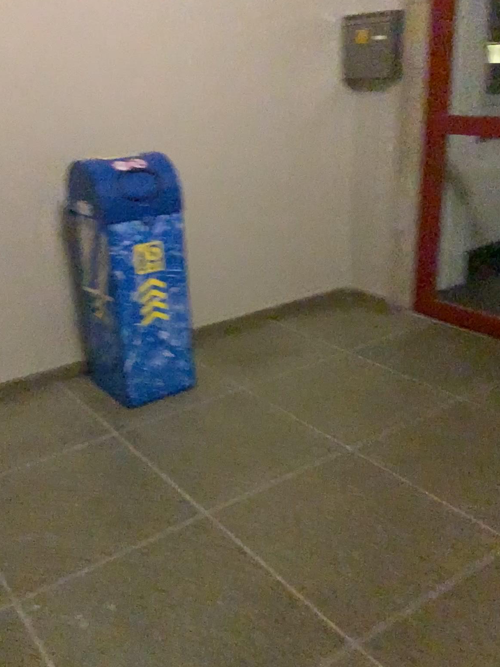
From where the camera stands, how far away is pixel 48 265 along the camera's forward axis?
3.25 metres

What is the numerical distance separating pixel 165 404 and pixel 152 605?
50.1 inches

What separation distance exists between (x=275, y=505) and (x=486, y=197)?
262 centimetres

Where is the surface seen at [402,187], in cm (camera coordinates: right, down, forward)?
(88, -84, 404)

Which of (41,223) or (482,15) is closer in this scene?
(41,223)

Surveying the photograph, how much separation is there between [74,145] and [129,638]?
2203 millimetres

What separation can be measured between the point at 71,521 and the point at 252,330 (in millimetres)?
1838

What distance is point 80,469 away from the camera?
263cm

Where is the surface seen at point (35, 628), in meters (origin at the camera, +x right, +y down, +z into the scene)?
(-0.60, 0.83, 1.88)

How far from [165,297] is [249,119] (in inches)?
46.2

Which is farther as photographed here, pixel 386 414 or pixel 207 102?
pixel 207 102

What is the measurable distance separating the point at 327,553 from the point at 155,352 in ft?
4.48

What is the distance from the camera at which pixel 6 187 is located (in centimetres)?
305

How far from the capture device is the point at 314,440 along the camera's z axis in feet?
9.13

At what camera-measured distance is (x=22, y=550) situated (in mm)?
2193

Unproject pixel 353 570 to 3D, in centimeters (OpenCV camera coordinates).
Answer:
(31, 71, 206)

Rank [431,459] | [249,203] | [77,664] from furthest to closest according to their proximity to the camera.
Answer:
[249,203] > [431,459] > [77,664]

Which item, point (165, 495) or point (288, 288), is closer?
point (165, 495)

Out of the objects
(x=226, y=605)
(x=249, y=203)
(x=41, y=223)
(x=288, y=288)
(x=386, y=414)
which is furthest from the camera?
(x=288, y=288)

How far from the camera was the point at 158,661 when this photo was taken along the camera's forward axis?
1.76 metres

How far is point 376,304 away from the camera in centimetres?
424

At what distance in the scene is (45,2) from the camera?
2.97 m

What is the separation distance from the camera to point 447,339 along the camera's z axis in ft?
12.1
